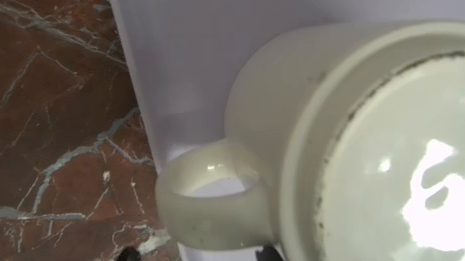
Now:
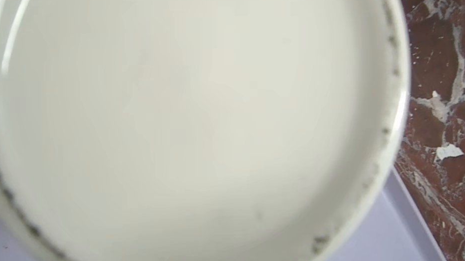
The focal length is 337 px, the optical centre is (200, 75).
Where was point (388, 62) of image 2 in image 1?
moved
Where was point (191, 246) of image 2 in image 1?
moved
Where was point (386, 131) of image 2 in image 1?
moved
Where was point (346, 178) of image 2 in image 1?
moved
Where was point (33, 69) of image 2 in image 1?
moved
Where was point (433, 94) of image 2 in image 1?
out of view
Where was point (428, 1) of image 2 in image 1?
out of view
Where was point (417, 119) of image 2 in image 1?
out of view
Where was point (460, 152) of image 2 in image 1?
out of view
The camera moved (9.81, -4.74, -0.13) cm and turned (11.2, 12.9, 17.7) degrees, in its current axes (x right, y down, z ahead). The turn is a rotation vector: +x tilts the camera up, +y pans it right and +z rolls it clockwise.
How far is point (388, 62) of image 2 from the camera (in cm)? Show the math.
In image 1: it moved, so can't triangulate
Depth by eye ≈ 5.9 cm
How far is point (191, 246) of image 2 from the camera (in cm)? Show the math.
In image 1: it moved, so can't triangulate
Depth by eye ≈ 5.5 cm
